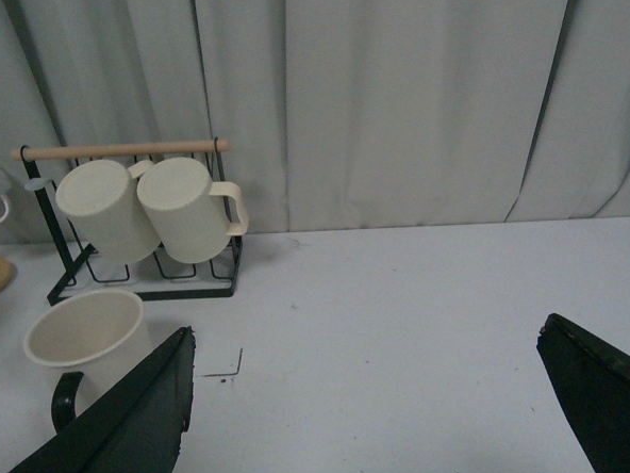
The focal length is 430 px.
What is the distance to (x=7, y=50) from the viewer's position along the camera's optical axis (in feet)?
1.54

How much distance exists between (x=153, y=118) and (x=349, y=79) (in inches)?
9.84

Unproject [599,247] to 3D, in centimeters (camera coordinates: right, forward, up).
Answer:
(40.6, 59.8, -1.6)

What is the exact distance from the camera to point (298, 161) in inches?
22.46

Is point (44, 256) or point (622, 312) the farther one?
point (44, 256)

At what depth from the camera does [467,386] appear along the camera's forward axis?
40.2 centimetres

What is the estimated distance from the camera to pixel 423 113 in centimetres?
53.5

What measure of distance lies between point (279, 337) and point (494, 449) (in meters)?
0.23

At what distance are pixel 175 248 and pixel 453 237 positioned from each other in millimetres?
398

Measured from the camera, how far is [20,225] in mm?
626

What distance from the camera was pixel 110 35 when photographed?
0.47 m

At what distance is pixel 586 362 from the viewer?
0.272ft

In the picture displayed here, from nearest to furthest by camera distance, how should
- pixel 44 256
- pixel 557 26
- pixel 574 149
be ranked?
1. pixel 557 26
2. pixel 574 149
3. pixel 44 256

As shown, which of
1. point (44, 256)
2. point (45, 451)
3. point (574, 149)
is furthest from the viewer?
point (44, 256)

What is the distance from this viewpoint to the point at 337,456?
345 mm

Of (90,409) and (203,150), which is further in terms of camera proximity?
(203,150)

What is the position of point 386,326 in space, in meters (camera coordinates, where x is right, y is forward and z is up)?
(0.080, 0.474, -0.100)

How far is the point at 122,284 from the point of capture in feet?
1.78

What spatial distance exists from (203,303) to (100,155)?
0.21 meters

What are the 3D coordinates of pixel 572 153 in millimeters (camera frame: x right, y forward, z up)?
(353, 577, 113)

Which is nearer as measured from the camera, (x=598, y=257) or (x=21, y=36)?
(x=21, y=36)

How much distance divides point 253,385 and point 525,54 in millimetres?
477

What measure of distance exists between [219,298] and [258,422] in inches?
7.30
